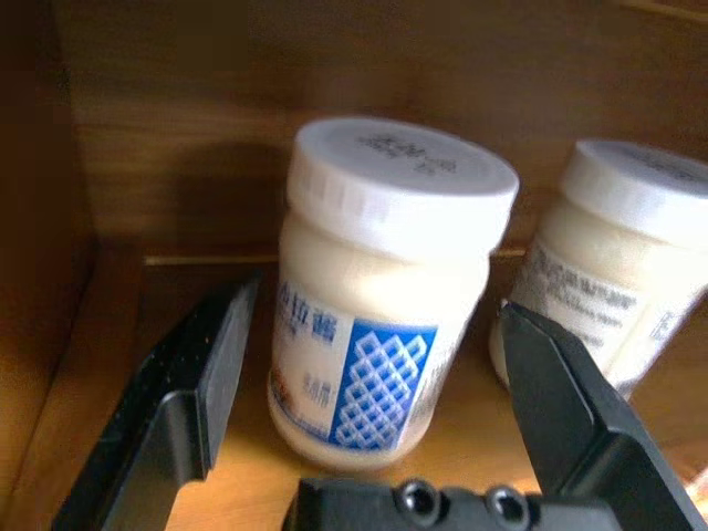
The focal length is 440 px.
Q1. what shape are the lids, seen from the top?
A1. round

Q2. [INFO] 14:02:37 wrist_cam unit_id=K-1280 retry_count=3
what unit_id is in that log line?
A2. The unit_id is K-1280.

Q3. What is the distance between the camera and the spot at (x=379, y=197), in metres? Leave out the unit.
A3. 0.091

Q4. Is the white bottle at (x=383, y=294) or is the spot at (x=559, y=314) the farther one from the camera?
A4. spot at (x=559, y=314)

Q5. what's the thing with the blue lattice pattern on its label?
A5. a jar of sauce

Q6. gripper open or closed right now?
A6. open

Q7. In this picture, how far from the camera is the spot at (x=418, y=302), in metres? Leave out the unit.
A7. 0.101

